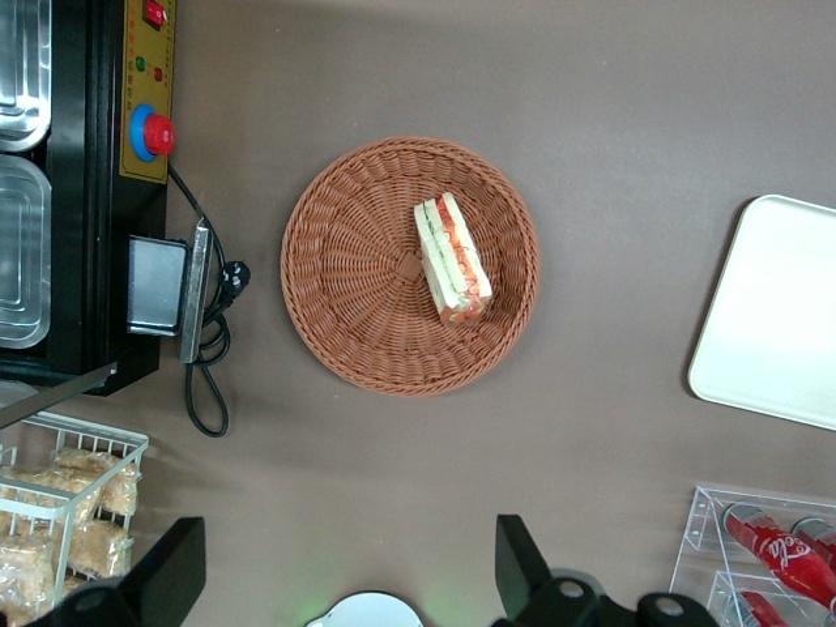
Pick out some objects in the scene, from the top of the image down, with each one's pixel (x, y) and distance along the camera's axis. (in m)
- black machine: [110, 58], 0.465 m
- clear plastic container: [25, 192], 0.479 m
- round wicker basket: [354, 289], 0.615 m
- packaged bread: [461, 291], 0.504 m
- white tray: [767, 344], 0.642 m
- white wire basket: [33, 442], 0.661 m
- packaged bread: [73, 481], 0.586 m
- packaged bread: [119, 495], 0.622 m
- packaged bread: [98, 549], 0.610 m
- clear plastic bin: [711, 567], 0.687 m
- red soda can: [802, 570], 0.571 m

